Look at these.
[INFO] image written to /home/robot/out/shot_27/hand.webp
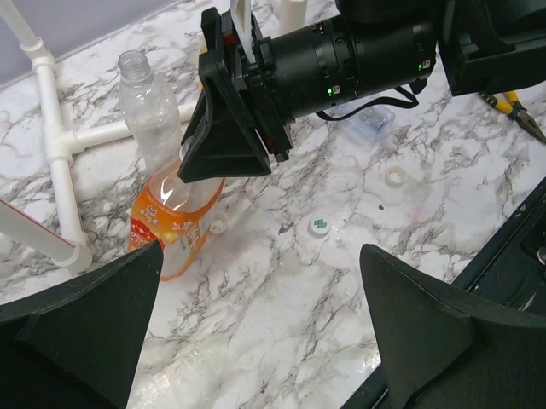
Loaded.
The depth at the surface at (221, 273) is 17.5 inches.
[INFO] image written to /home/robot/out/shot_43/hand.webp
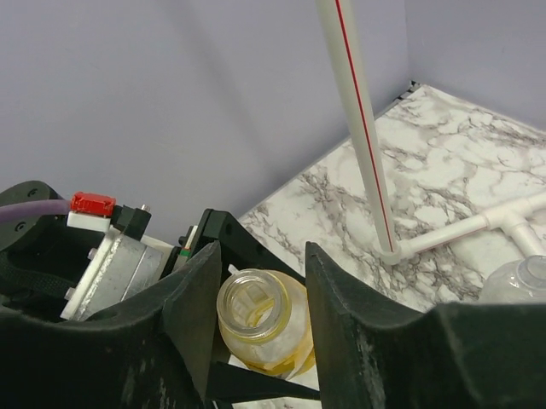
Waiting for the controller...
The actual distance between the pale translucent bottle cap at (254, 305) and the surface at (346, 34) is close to 7.9 inches.
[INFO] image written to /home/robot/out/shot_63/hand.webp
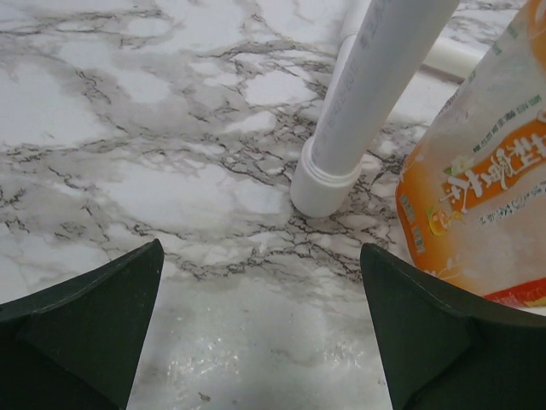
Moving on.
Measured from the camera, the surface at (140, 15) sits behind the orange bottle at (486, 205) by 5.3 inches.
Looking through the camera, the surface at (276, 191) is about 8.7 inches away.
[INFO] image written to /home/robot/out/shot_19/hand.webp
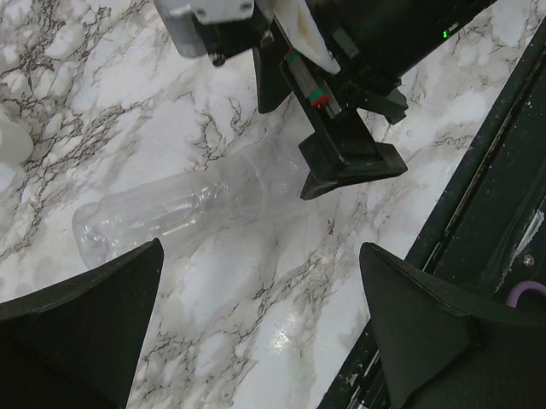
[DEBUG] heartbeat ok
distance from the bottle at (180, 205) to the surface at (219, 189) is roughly 1.5 inches
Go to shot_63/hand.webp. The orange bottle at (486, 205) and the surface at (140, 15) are 12.0 inches apart.
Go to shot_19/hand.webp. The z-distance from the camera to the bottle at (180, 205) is 11.8 inches.
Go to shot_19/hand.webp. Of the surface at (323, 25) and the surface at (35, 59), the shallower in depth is the surface at (323, 25).
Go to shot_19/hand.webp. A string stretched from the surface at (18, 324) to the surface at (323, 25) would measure 6.4 inches.
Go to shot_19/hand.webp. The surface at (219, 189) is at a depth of 11.9 inches.
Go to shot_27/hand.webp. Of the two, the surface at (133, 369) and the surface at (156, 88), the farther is the surface at (156, 88).
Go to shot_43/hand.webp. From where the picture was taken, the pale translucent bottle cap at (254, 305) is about 6.8 inches away.
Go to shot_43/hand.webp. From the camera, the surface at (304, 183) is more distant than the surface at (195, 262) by 24.1 inches.
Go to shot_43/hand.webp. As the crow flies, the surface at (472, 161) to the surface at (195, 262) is 25.2 inches.
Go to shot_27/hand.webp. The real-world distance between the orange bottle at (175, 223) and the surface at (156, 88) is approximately 5.9 inches.
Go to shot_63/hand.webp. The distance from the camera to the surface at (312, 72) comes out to 11.2 inches.
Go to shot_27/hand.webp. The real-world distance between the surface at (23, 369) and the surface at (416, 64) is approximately 9.2 inches.
